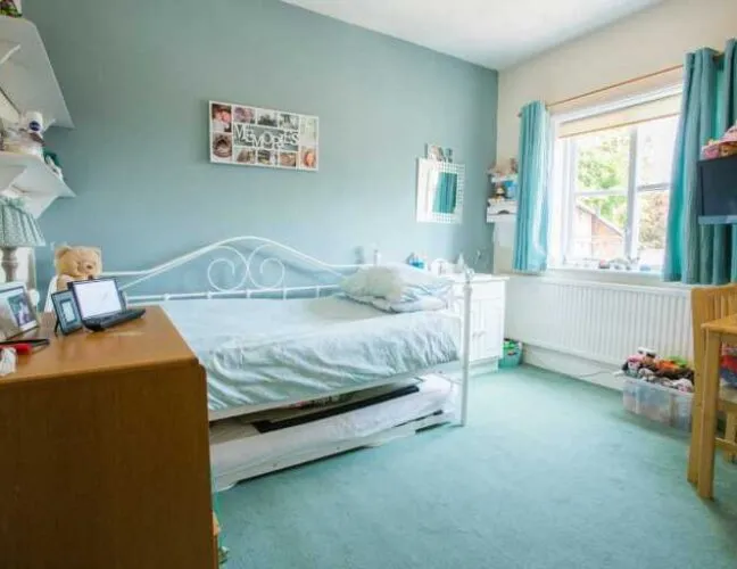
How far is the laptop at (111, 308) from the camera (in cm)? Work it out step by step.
Edges: (85, 327), (142, 307)
Real span ≈ 16.0 cm
Span in pixels = sqrt((142 - 85)^2 + (327 - 307)^2) = 60 px
Focal length ≈ 430 px
Depth = focal length * real span / span in pixels = 430 * 16.0 / 60 = 114.7 cm
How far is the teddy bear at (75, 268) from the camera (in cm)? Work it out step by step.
Edges: (55, 267), (102, 267)
Real span ≈ 19.0 cm
Span in pixels = 102 - 55 = 47 px
Depth = focal length * real span / span in pixels = 430 * 19.0 / 47 = 173.8 cm
